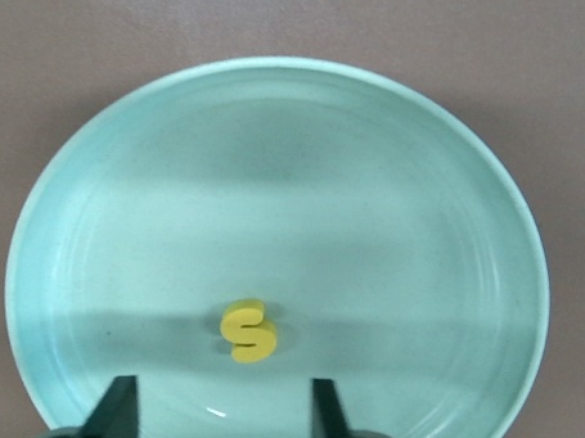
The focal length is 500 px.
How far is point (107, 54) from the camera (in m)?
0.179
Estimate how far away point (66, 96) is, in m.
0.184
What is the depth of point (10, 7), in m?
0.175
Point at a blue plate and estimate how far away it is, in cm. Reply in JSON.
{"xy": [306, 186], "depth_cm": 18.7}
